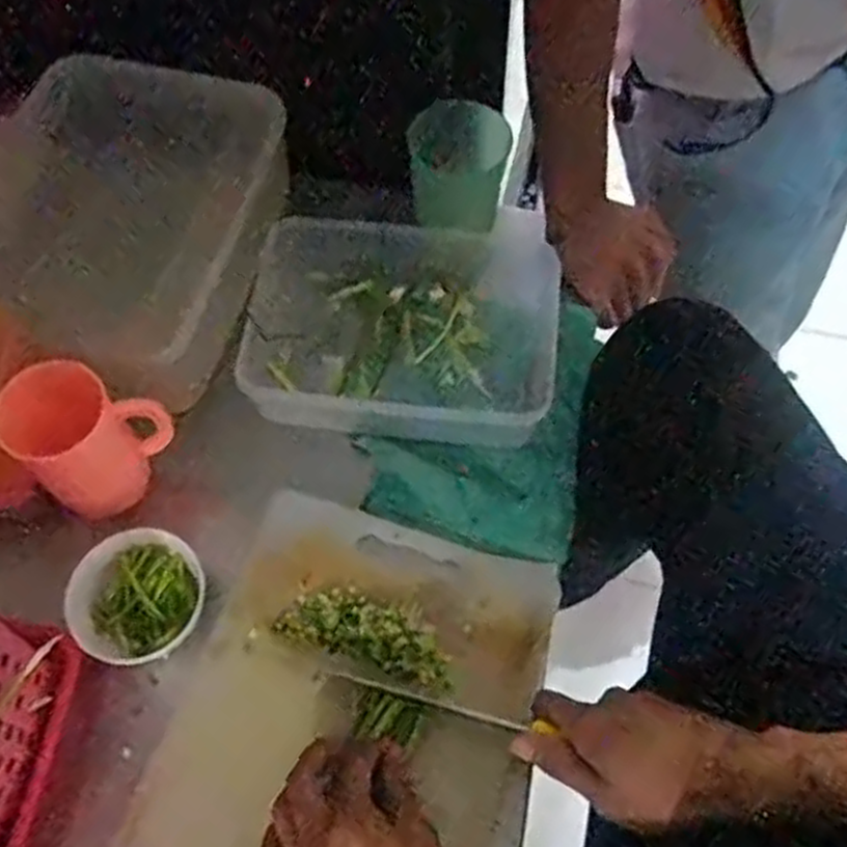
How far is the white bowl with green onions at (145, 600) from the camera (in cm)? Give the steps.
Opposite edges: (64, 597), (205, 597)
Physical size ≈ 9.9 cm
Apparent size = 205 − 64 = 141 px
Focal length ≈ 830 px
Depth = focal length × physical size ÷ apparent size = 830 × 9.9 ÷ 141 = 58.3 cm
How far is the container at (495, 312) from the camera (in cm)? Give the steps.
Opposite edges: (244, 327), (557, 327)
Physical size ≈ 25.8 cm
Apparent size = 557 − 244 = 313 px
Depth = focal length × physical size ÷ apparent size = 830 × 25.8 ÷ 313 = 68.4 cm
